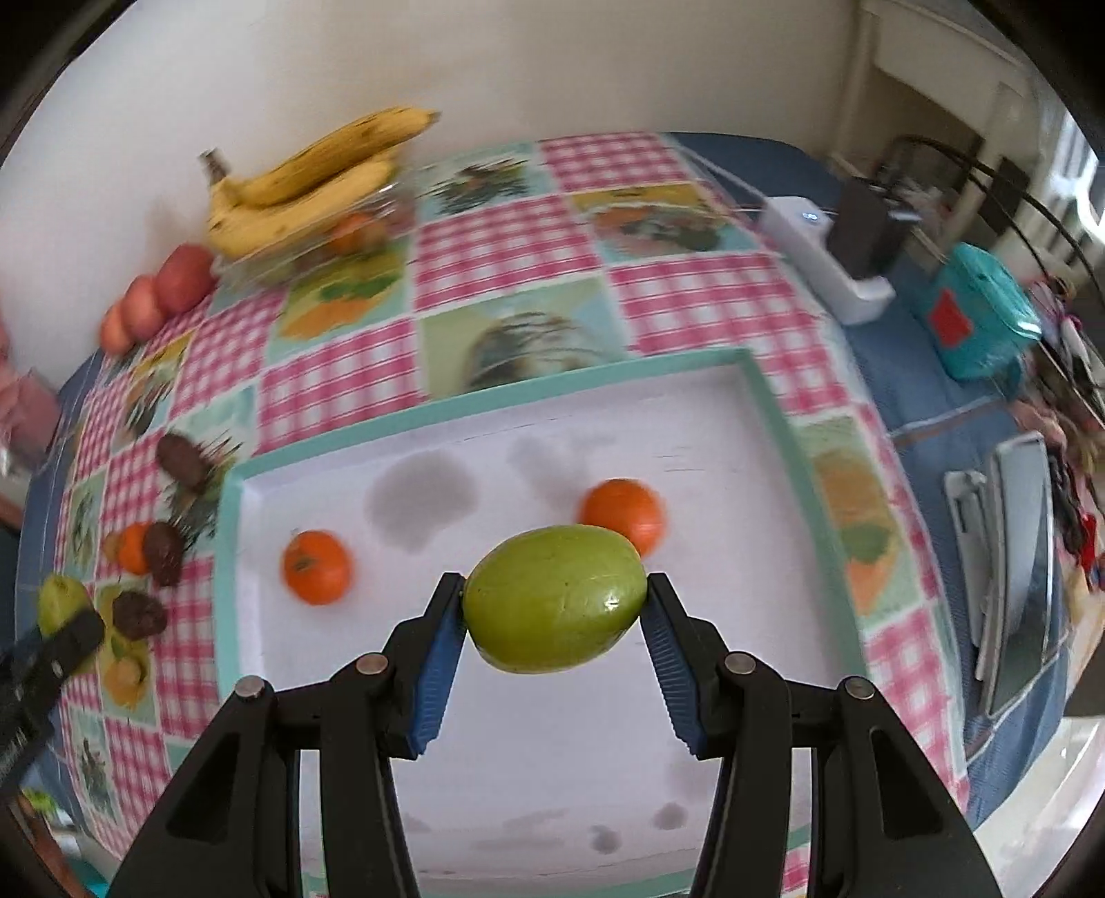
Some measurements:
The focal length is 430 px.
toward the white tray at <554, 780>, the camera-relative depth direction for the round green fruit at <550, 597>: farther
For the white tray at <554, 780> versus the round green fruit at <550, 597> in the camera frame, the vertical direction is down.
